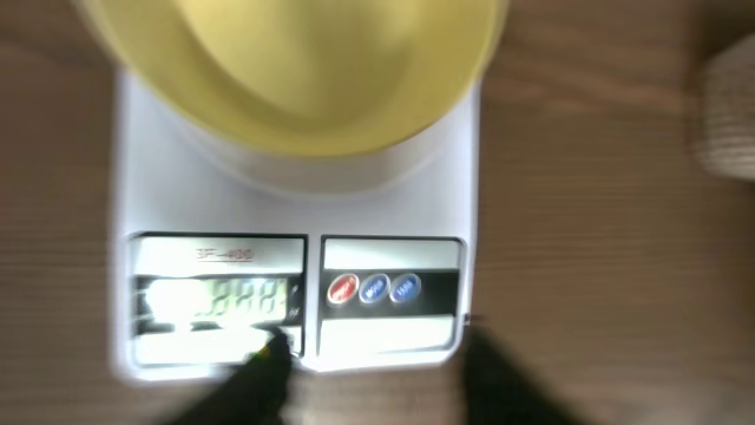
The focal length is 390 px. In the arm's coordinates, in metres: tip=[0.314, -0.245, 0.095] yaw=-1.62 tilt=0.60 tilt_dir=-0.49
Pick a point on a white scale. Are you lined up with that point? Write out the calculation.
White scale: at (326, 253)
Spot straight below the gripper: (329, 301)
Gap right in the image ~ -0.002 m
Gap up in the image ~ 0.022 m
Image right, in the arm's axes = (cos(yaw), sin(yaw)) = (cos(-1.62), sin(-1.62)) = (-0.049, -0.999)
Image up, in the arm's axes = (-sin(yaw), cos(yaw)) = (0.999, -0.049)
Move = gap right * image right + gap up * image up = -0.002 * (-0.049, -0.999) + 0.022 * (0.999, -0.049) = (0.022, 0.001) m
New position = tip + move = (0.314, -0.245) + (0.022, 0.001) = (0.336, -0.244) m
Distance to move = sqrt(0.022**2 + 0.001**2) = 0.022 m
Lined up (within 0.02 m)? 0.022 >= 0.02, so no
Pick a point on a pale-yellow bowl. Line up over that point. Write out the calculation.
Pale-yellow bowl: at (310, 77)
Spot straight below the gripper: (329, 301)
Gap right in the image ~ -0.012 m
Gap up in the image ~ 0.089 m
Image right, in the arm's axes = (cos(yaw), sin(yaw)) = (cos(-1.62), sin(-1.62)) = (-0.049, -0.999)
Image up, in the arm's axes = (-sin(yaw), cos(yaw)) = (0.999, -0.049)
Move = gap right * image right + gap up * image up = -0.012 * (-0.049, -0.999) + 0.089 * (0.999, -0.049) = (0.089, 0.008) m
New position = tip + move = (0.314, -0.245) + (0.089, 0.008) = (0.403, -0.237) m
Distance to move = sqrt(0.089**2 + 0.008**2) = 0.089 m
Lined up before moving (within 0.02 m)? 0.089 >= 0.02, so no
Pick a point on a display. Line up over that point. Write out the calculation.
Display: at (231, 301)
Spot straight below the gripper: (329, 301)
Gap right in the image ~ -0.041 m
Gap up in the image ~ 0.001 m
Image right, in the arm's axes = (cos(yaw), sin(yaw)) = (cos(-1.62), sin(-1.62)) = (-0.049, -0.999)
Image up, in the arm's axes = (-sin(yaw), cos(yaw)) = (0.999, -0.049)
Move = gap right * image right + gap up * image up = -0.041 * (-0.049, -0.999) + 0.001 * (0.999, -0.049) = (0.003, 0.041) m
New position = tip + move = (0.314, -0.245) + (0.003, 0.041) = (0.317, -0.204) m
Distance to move = sqrt(0.003**2 + 0.041**2) = 0.041 m
Lined up before moving (within 0.02 m)? 0.041 >= 0.02, so no
